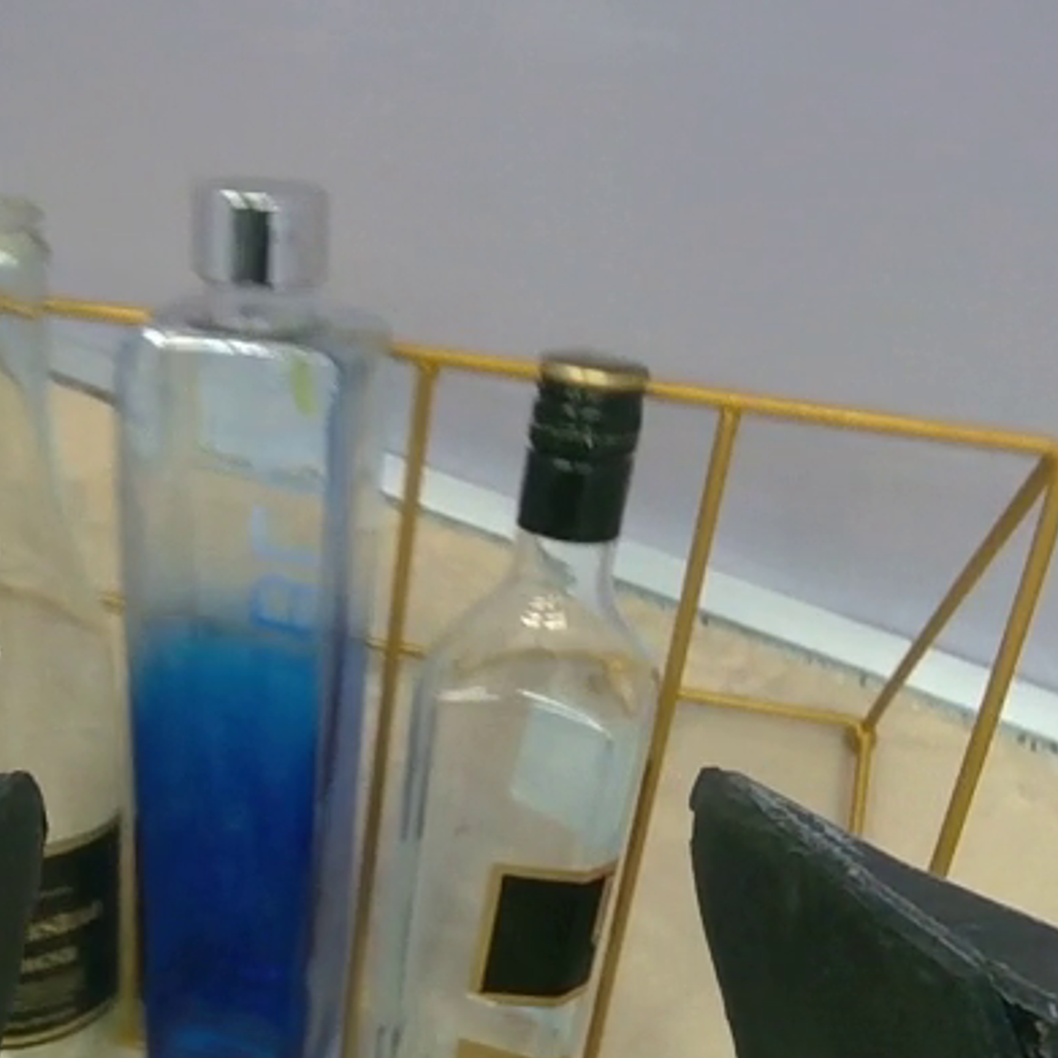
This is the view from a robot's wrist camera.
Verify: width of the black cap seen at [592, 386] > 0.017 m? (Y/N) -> Y
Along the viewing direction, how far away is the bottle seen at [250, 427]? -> Roughly 29.8 cm from the viewpoint.
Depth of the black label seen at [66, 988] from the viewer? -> Around 40.5 cm.
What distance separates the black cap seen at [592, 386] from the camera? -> Around 29.9 cm.
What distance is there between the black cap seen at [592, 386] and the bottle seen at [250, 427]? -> About 8.7 cm apart.
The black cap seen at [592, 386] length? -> Around 4.9 cm, longest side.
